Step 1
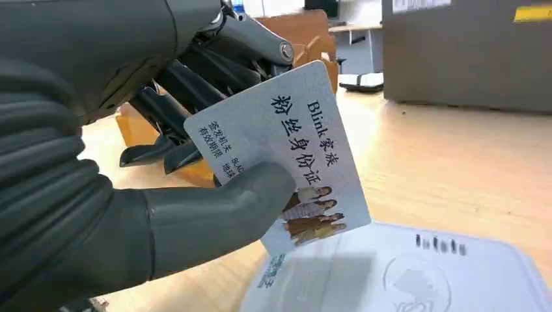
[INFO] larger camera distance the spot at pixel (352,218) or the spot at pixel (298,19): the spot at pixel (298,19)
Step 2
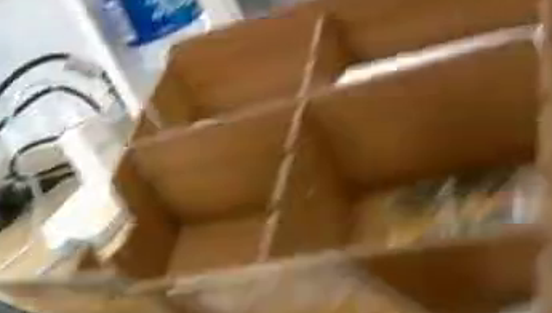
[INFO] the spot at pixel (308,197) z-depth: 27 cm
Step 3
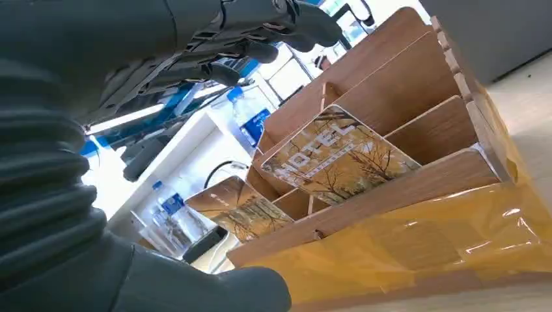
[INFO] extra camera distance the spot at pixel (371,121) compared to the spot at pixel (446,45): 6 cm
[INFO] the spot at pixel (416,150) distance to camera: 15 cm
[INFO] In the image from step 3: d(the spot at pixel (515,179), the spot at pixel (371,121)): 13 cm
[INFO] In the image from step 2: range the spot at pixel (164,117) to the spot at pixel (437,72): 15 cm
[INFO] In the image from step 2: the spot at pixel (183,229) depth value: 36 cm
